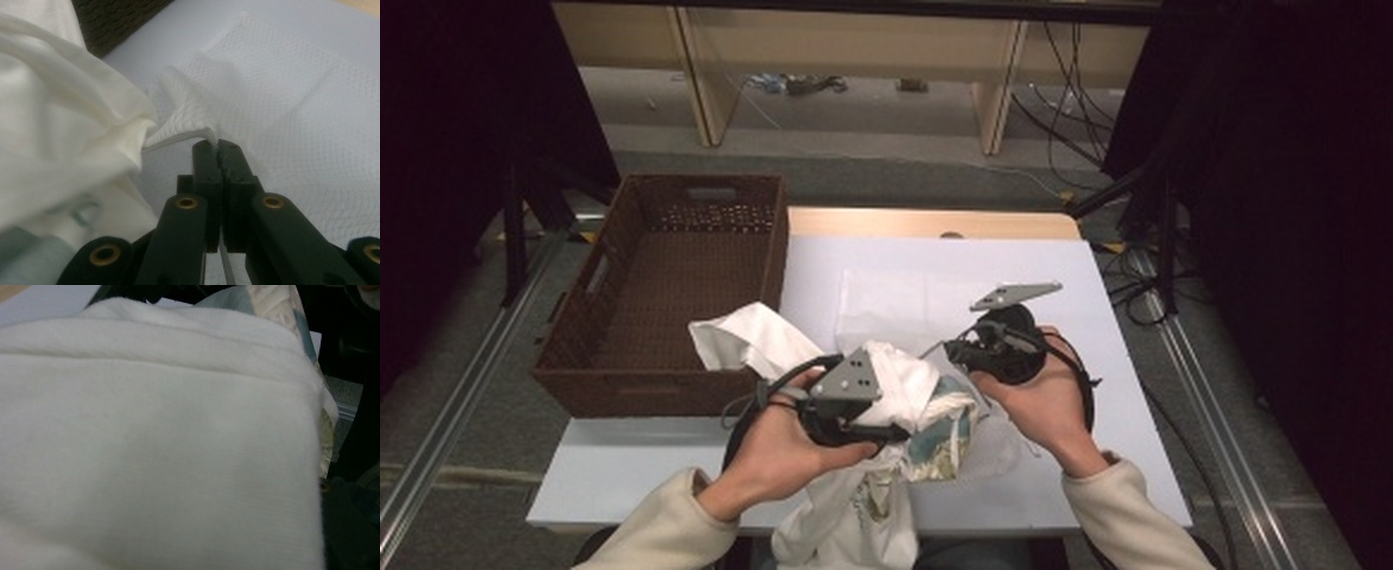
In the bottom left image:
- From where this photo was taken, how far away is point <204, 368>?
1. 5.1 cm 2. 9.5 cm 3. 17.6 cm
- 2
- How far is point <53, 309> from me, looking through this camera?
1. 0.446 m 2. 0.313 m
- 1
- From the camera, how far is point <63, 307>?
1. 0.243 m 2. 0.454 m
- 2
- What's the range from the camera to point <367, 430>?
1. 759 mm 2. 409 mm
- 2
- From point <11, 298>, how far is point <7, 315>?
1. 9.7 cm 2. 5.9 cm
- 2
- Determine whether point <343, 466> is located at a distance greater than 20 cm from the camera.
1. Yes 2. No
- 1
